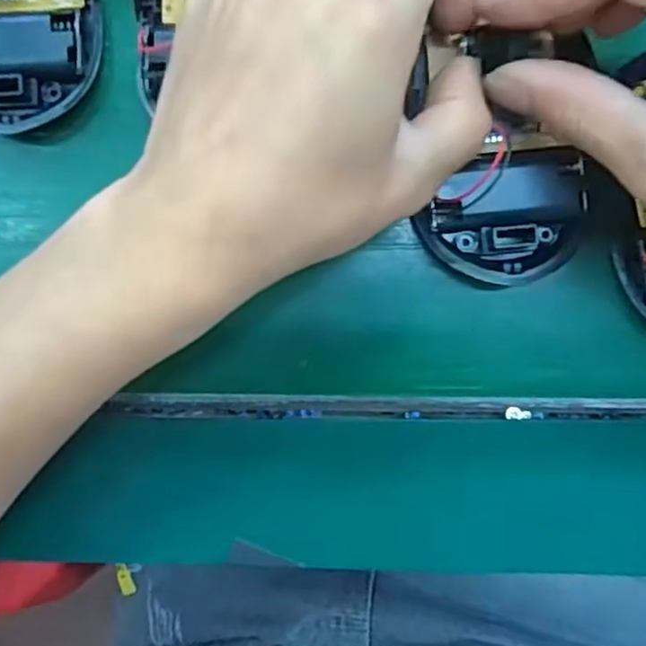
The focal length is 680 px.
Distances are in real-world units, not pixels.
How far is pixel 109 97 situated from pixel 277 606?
1.012 feet

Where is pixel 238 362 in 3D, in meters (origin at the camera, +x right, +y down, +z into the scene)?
(-0.031, 0.013, 0.235)

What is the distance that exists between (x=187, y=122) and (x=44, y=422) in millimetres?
87

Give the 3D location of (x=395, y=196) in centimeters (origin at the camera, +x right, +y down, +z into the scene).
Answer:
(1.9, -3.5, 18.4)

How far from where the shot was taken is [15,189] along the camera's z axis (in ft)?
0.753

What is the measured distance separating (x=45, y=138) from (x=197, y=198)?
96mm

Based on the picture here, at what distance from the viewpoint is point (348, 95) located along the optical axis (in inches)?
6.33

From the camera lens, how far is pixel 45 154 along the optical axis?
0.752 feet

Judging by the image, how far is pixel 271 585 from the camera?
1.356 ft

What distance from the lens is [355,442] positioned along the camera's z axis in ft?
0.866

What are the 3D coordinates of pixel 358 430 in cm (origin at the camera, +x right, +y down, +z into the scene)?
(1.2, 4.0, 26.5)

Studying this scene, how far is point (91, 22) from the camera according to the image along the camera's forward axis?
0.730 ft

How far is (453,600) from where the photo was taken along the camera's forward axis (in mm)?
439

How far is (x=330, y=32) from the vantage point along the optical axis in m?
0.156

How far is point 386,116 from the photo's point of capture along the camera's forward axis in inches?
6.60
